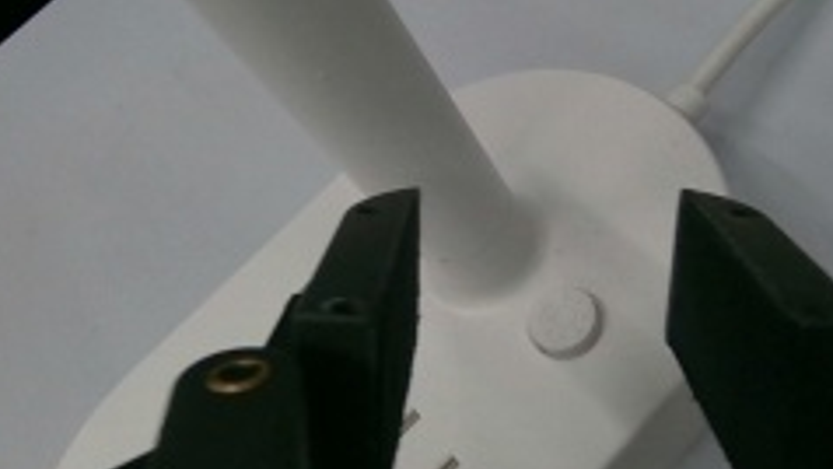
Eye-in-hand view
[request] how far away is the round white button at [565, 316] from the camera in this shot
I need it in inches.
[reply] About 5.7 inches.
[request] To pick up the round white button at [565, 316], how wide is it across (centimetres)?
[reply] About 1.4 centimetres.
